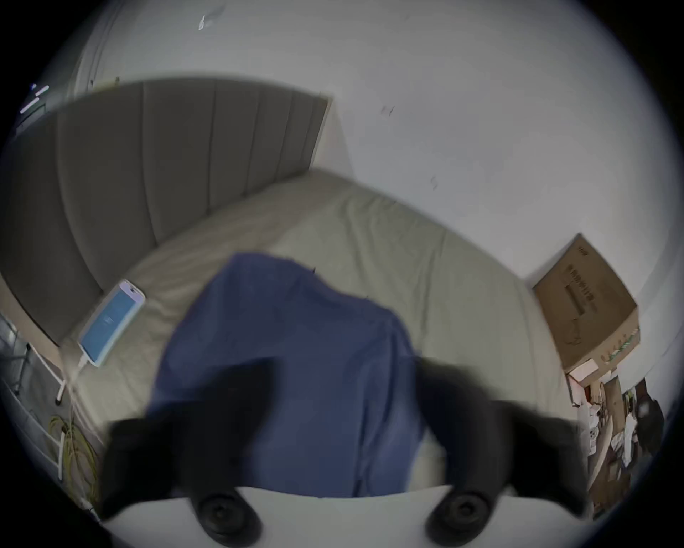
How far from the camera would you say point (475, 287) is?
About 596 mm.
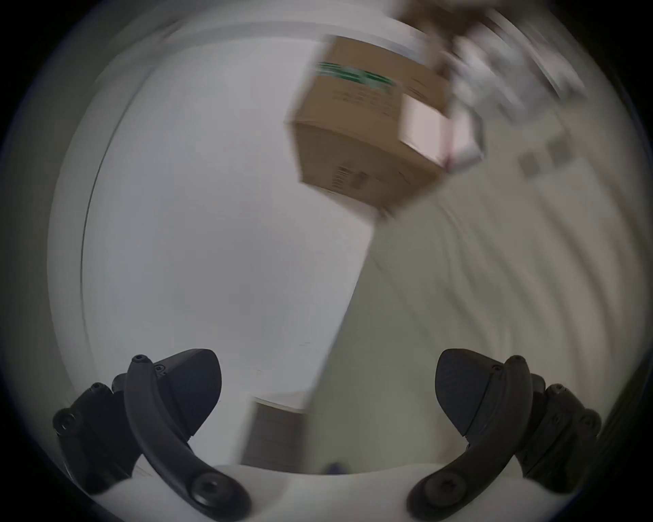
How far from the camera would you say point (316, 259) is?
About 1102 mm.
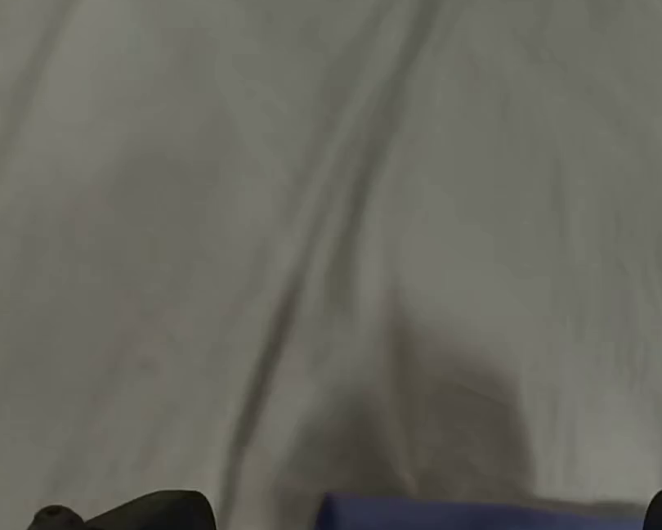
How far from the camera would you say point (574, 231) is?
About 153 mm.
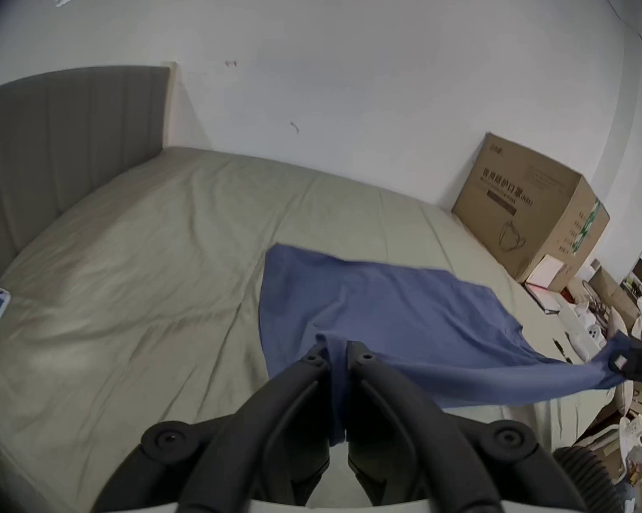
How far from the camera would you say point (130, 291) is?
About 296 mm.
